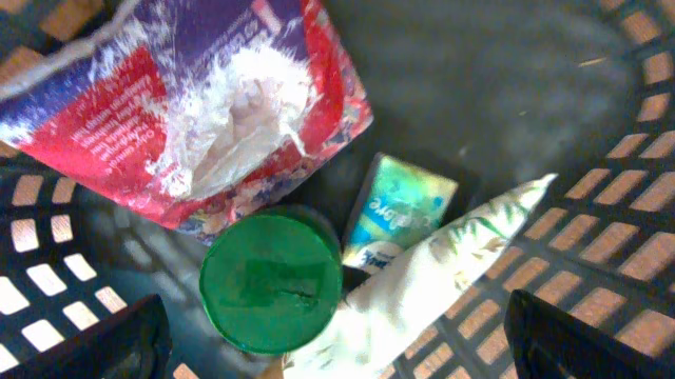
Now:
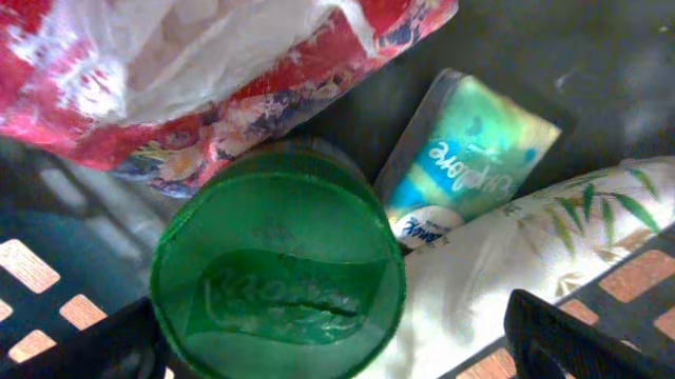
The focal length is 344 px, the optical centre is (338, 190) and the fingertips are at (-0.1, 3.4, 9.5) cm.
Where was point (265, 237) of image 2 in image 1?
[260, 252]
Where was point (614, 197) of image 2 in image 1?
[477, 219]
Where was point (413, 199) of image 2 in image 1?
[365, 237]
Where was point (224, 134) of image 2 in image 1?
[239, 203]
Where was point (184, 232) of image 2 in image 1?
[217, 251]
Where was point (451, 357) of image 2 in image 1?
[397, 342]
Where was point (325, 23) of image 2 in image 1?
[287, 140]
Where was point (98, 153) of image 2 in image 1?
[172, 216]
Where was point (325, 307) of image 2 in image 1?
[295, 292]
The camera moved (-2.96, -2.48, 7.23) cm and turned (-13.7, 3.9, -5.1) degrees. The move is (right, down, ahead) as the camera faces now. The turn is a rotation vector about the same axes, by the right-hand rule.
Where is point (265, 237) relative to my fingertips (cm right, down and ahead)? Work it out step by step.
Match in image 1: (260, 252)
Lens distortion: small
Corrected for the turn = (260, 252) rotated by (13.7, -3.9, 5.1) degrees = (234, 161)
Parallax in y = 161 - 237 = -76 px
Pixels from centre = 161 - 190 = -29 px
Depth = (focal length × move down - pixels from centre × move ahead) / parallax = (344 × (-2.48) - (-29) × 7.23) / (-76) = (-853.12 - (-209.67)) / (-76) = -643.45 / (-76) = 8.5 cm
Right of the camera = (x - centre x) × depth / focal length = (265 - 338) × 8.5 / 344 = -1.8 cm
Down from the camera = (y - centre y) × depth / focal length = (237 - 190) × 8.5 / 344 = 1.2 cm
From the fingertips = (right, down, depth) - fingertips = (-1.8, 1.2, 8.5) - (-0.1, 3.4, 9.5) = (-1.7, -2.2, -1.0) cm
Is that point where the fingertips would close? no
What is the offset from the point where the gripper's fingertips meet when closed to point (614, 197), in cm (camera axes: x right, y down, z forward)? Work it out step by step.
Match in image 1: (477, 219)
Lens distortion: small
Corrected for the turn = (477, 219) rotated by (13.7, -3.9, 5.1) degrees = (452, 148)
Parallax in x = 452 - 614 = -162 px
Pixels from centre = 452 - 338 = 114 px
Depth = (focal length × move right - pixels from centre × move ahead) / parallax = (344 × (-2.96) - 114 × 7.23) / (-162) = (-1018.24 - 824.22) / (-162) = -1842.46 / (-162) = 11.4 cm
Right of the camera ≈ 9.3 cm
Down from the camera ≈ 0.2 cm
From the fingertips = (right, down, depth) - fingertips = (9.3, 0.2, 11.4) - (-0.1, 3.4, 9.5) = (9.4, -3.2, 1.9) cm
Is that point where the fingertips would close? no
